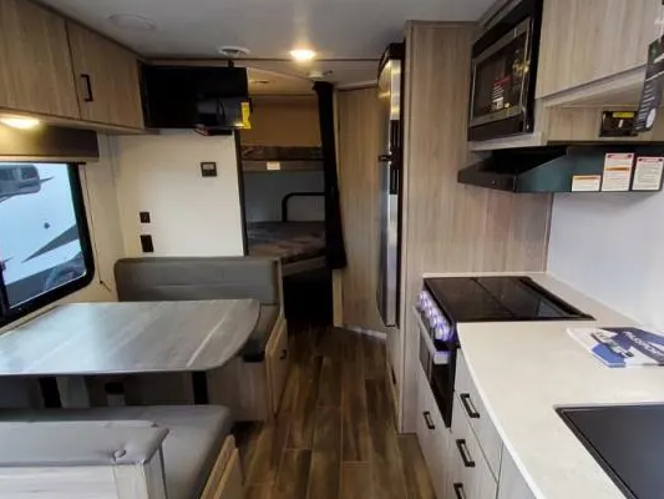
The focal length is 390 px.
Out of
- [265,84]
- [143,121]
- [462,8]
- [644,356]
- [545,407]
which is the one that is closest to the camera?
[545,407]

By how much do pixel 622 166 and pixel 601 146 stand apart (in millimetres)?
102

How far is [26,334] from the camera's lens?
198 cm

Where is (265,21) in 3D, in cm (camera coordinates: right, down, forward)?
(-32, -111, 193)

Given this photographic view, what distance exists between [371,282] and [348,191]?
90 cm

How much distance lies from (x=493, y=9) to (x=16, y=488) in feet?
7.48

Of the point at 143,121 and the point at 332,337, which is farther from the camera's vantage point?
the point at 332,337

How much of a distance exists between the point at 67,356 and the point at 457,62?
232cm

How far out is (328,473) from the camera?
2.13 metres

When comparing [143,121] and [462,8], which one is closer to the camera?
[462,8]

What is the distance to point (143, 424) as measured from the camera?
39.0 inches

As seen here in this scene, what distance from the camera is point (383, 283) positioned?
8.60 feet

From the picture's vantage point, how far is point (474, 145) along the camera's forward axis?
2.00 m

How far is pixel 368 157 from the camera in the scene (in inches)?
140

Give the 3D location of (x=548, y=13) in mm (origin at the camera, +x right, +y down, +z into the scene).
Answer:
(708, -766, 1252)

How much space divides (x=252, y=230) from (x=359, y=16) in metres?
3.48

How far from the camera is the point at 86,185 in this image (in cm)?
270

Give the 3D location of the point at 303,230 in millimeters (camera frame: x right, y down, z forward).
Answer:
(-346, -242, 4977)

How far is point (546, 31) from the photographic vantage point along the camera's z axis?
1270 millimetres

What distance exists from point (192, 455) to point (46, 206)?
187 centimetres

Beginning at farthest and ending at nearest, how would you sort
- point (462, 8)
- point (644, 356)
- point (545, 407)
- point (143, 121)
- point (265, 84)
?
1. point (265, 84)
2. point (143, 121)
3. point (462, 8)
4. point (644, 356)
5. point (545, 407)

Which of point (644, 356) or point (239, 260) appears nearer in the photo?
point (644, 356)

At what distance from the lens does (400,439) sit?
237cm
